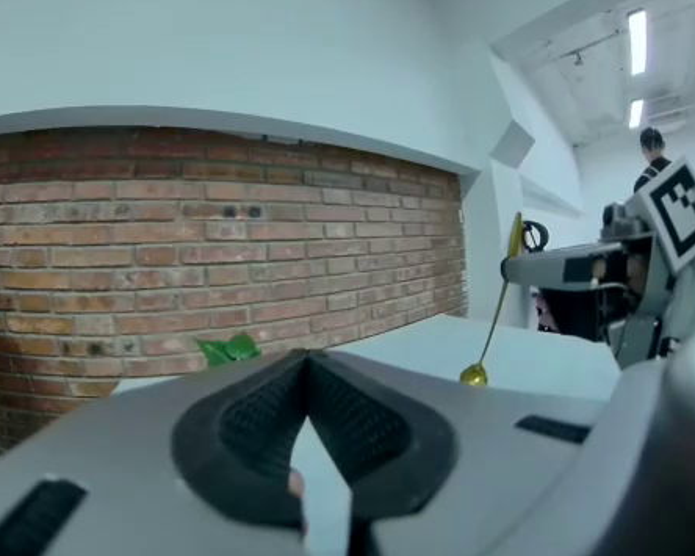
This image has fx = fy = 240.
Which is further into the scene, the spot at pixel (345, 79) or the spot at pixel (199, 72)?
The spot at pixel (345, 79)
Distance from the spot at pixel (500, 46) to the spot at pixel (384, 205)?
1.258 m
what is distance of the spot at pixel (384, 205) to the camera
0.872 m
